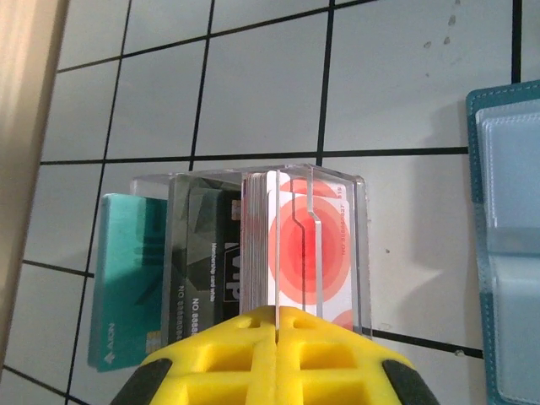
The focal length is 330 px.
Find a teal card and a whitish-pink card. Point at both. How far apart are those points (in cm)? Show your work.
Teal card: pixel (126, 278), depth: about 16.8 cm
Whitish-pink card: pixel (307, 245), depth: about 16.1 cm
Offset across the image: about 9.2 cm
Depth offset = 16.8 - 16.1 = 0.7 cm
Straight-line distance = sqrt(offset across the image^2 + depth offset^2) = sqrt(9.2^2 + 0.7^2) = 9.2 cm
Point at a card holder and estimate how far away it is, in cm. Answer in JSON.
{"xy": [505, 252], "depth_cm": 15.4}
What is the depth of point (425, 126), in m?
0.18
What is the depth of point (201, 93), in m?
0.26
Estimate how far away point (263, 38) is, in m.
0.24
